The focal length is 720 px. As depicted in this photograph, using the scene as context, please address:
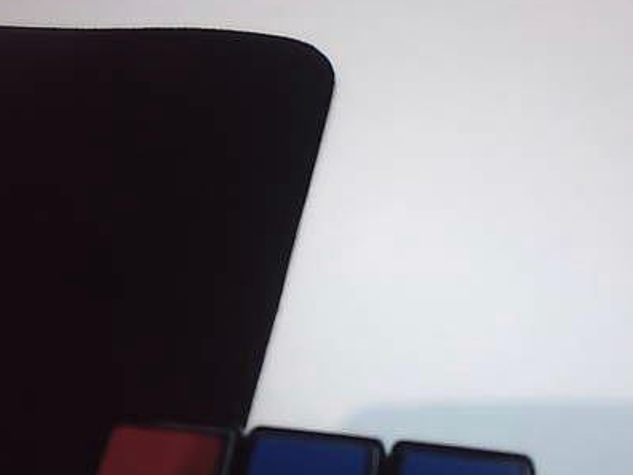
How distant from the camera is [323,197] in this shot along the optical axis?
7.41 inches

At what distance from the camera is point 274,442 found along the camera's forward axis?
3.88 inches

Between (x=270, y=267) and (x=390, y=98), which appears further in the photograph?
(x=390, y=98)

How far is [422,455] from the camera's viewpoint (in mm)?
94

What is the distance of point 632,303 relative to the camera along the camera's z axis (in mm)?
159

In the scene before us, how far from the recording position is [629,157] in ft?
0.586

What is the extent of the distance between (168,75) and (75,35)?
37 mm

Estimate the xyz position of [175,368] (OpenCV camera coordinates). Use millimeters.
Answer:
(-31, 29, 167)

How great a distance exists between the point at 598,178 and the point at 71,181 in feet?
0.450

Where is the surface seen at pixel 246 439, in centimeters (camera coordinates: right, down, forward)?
(-0.9, 2.7, 9.9)

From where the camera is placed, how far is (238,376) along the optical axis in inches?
6.46

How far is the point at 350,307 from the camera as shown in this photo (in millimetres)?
171

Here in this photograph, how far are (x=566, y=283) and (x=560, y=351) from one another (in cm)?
1.7

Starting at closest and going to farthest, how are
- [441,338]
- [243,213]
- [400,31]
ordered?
[441,338] < [243,213] < [400,31]

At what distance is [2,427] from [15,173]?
0.071 metres

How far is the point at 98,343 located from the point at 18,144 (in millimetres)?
70

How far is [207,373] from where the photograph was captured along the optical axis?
166 millimetres

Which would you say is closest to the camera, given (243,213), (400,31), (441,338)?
(441,338)

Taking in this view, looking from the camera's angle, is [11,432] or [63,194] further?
[63,194]

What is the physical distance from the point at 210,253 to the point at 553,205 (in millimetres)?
85

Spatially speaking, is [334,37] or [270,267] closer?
[270,267]

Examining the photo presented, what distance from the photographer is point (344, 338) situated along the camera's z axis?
167mm

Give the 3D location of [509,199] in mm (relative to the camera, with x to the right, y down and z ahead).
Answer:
(48, -10, 179)
